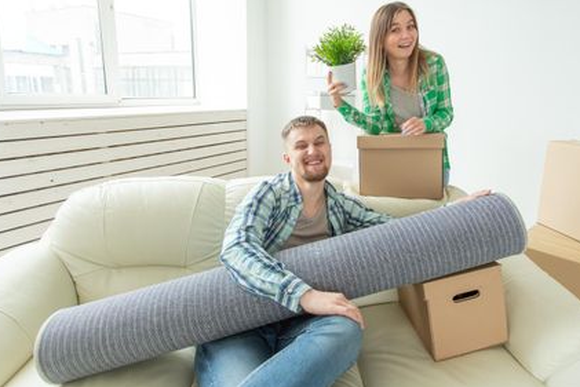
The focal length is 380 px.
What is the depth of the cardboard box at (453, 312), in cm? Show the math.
Edges: (403, 310), (504, 284)
Actual size ≈ 27.9 cm
Size in pixels = √((504 − 403)² + (310 − 284)²) = 104 px
Distance from the camera = focal length × actual size / size in pixels = 380 × 27.9 / 104 = 101.9 cm
